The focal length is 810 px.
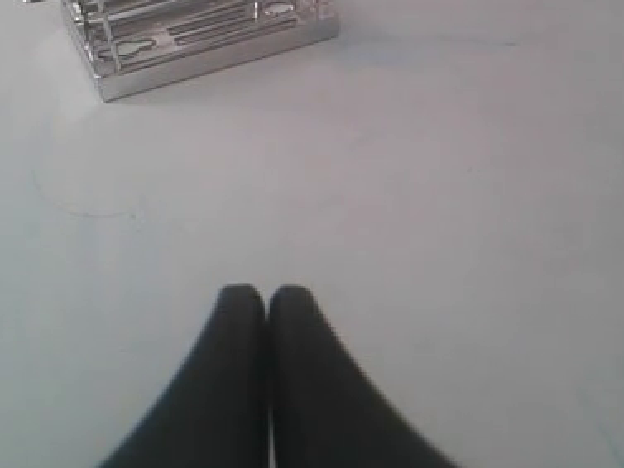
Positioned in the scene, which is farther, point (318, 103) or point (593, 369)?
point (318, 103)

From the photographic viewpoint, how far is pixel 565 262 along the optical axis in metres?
0.351

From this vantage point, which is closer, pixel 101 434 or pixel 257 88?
pixel 101 434

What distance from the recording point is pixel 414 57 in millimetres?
474

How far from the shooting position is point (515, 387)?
0.306 m

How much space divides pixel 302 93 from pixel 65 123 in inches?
5.14

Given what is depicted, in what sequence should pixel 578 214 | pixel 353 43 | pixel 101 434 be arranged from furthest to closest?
pixel 353 43 → pixel 578 214 → pixel 101 434

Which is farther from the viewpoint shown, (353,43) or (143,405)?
(353,43)

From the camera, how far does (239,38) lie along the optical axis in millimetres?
470

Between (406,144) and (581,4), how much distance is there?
0.191 m

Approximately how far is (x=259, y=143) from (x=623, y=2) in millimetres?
265

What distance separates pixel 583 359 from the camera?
31.5 cm

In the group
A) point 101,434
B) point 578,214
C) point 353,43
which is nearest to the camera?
point 101,434

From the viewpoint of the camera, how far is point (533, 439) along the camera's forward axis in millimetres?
291

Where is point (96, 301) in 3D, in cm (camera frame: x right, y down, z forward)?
(-8.8, 2.8, 33.6)

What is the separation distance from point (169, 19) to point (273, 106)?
4.50 inches

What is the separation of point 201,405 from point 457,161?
332 millimetres

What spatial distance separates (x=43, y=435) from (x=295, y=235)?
0.132 metres

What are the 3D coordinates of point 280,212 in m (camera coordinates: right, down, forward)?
(-0.014, -0.010, 0.376)

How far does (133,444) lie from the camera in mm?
76

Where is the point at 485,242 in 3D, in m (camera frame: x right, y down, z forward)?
(0.074, 0.003, 0.360)

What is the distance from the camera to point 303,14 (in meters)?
0.494

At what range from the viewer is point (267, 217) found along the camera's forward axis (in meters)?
0.373
